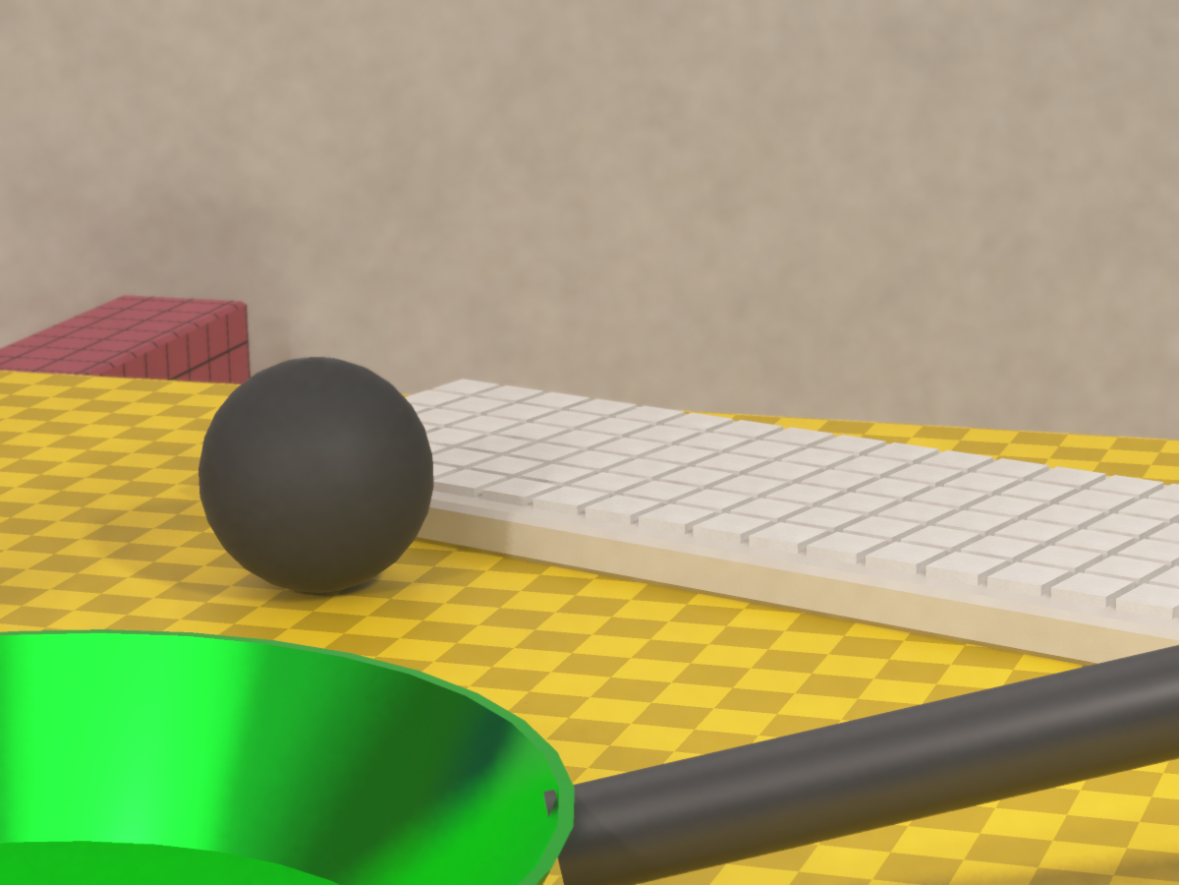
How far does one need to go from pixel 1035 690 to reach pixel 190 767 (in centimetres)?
20.0

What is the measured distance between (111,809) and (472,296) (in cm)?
232.2

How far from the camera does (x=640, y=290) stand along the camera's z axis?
3.032 metres

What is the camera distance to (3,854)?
0.709m

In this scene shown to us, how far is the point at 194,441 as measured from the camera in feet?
3.563

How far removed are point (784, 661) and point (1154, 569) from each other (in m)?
0.104

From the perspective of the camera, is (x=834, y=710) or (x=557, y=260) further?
(x=557, y=260)

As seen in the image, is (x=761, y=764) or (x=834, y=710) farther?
(x=834, y=710)

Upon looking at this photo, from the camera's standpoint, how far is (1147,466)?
1024mm

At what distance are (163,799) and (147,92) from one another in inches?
91.03

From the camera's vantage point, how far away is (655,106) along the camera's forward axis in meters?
2.989

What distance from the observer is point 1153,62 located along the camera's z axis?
2995mm

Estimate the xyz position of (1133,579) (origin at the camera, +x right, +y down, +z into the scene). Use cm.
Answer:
(14.4, 3.6, 84.8)

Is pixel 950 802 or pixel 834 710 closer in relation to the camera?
pixel 950 802

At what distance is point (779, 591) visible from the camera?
34.73 inches

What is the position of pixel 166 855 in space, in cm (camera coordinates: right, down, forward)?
(-9.3, 9.1, 70.6)

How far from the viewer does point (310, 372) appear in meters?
0.890

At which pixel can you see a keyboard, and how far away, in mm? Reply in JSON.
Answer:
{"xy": [809, 520], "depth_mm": 909}
